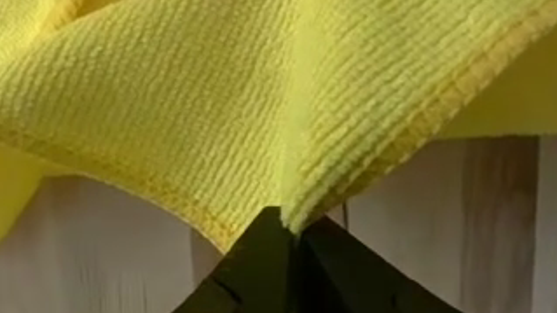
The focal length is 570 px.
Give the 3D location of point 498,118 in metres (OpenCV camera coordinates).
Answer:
(0.047, -0.008, 0.124)

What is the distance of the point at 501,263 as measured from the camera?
144 mm

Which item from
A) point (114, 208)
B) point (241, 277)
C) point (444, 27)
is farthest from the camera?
point (114, 208)

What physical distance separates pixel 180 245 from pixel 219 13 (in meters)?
0.073

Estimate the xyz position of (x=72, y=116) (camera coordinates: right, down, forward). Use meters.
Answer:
(-0.045, -0.009, 0.120)

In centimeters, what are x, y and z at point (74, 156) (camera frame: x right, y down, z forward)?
(-4.5, 0.0, 12.3)

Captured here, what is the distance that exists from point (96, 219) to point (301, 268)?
0.097 meters

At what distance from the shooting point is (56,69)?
11.7cm

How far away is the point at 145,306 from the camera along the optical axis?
170 mm

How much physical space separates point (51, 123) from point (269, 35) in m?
0.050

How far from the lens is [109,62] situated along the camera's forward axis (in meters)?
0.118

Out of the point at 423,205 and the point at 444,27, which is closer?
the point at 444,27

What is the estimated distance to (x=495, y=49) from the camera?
3.80 inches

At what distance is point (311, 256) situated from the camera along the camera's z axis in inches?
3.37

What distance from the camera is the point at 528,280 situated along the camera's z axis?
0.471 ft

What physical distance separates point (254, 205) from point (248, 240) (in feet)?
0.099

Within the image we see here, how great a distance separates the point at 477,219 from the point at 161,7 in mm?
91

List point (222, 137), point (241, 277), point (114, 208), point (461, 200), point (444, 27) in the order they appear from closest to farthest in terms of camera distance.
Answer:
point (241, 277)
point (444, 27)
point (222, 137)
point (461, 200)
point (114, 208)

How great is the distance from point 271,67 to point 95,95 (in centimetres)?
3.8

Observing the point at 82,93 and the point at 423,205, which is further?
the point at 423,205

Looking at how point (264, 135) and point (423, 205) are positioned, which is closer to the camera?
point (264, 135)

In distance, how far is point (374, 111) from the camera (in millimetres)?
99

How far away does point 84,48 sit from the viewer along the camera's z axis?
0.117m
